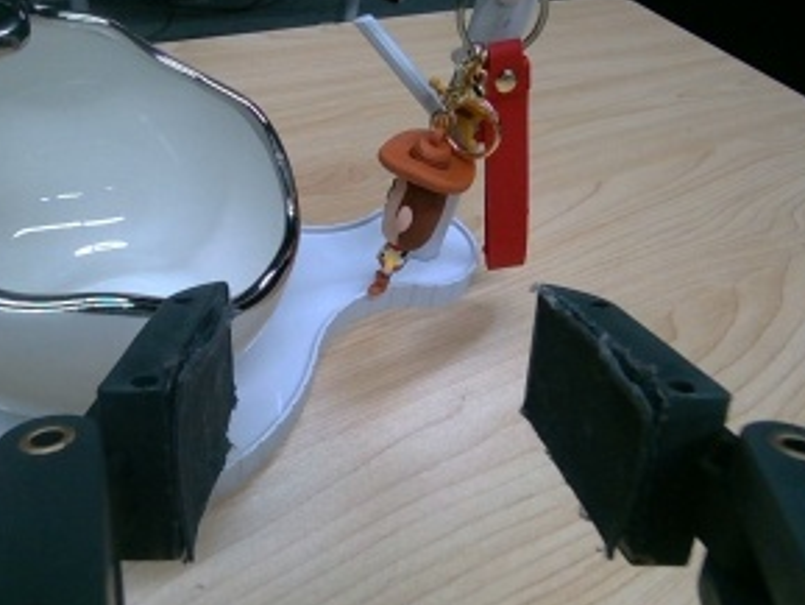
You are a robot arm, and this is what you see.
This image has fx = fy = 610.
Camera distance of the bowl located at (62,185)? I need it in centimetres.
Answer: The bowl located at (62,185) appears at a camera distance of 23.0 centimetres.
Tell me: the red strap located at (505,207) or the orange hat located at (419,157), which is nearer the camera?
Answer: Comparing how far the red strap located at (505,207) and the orange hat located at (419,157) are from the camera, the nearer is the orange hat.
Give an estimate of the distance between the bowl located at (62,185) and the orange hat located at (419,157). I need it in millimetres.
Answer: Between the bowl located at (62,185) and the orange hat located at (419,157), the distance is 135 millimetres.
